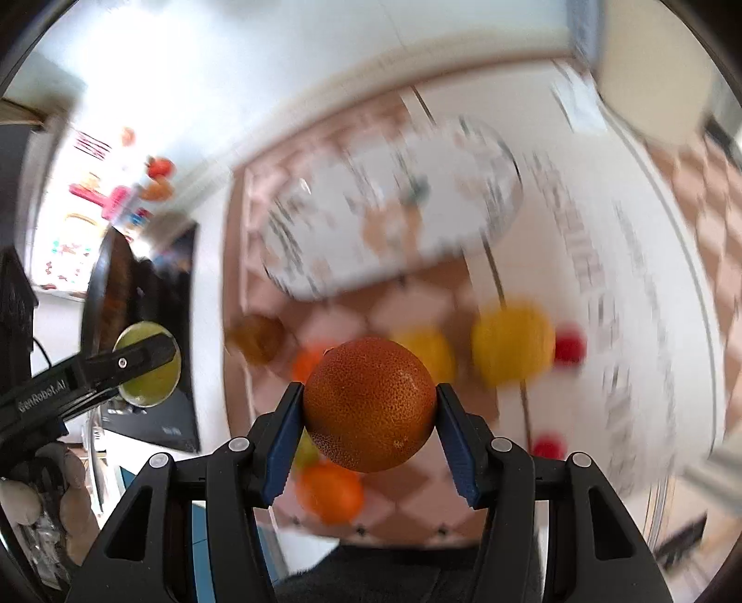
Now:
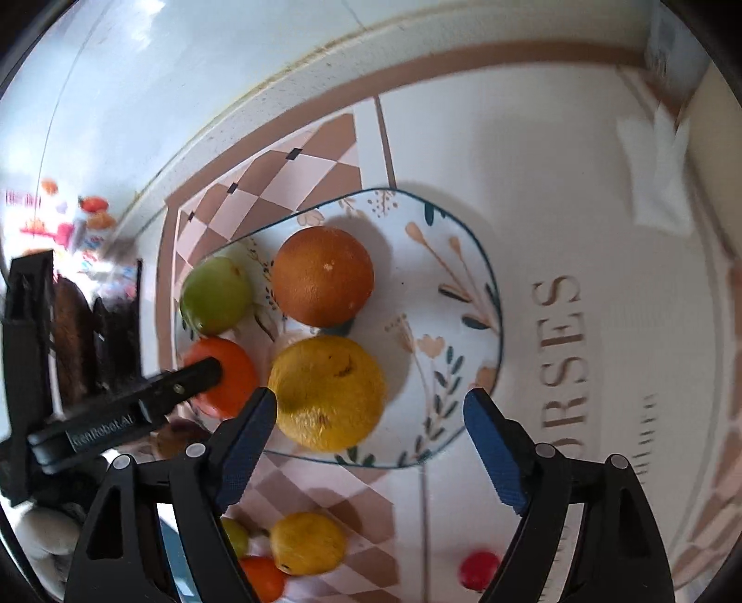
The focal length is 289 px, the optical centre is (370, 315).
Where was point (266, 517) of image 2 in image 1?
hidden
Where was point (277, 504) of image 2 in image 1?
hidden
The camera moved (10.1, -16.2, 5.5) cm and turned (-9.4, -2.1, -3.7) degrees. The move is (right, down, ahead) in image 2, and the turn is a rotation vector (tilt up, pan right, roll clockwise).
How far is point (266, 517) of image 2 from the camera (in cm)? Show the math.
Same point in image 1: hidden, so can't triangulate
Estimated depth ~ 21.5 cm
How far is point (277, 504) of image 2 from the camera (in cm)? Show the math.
Same point in image 1: hidden, so can't triangulate
Estimated depth ~ 20.9 cm
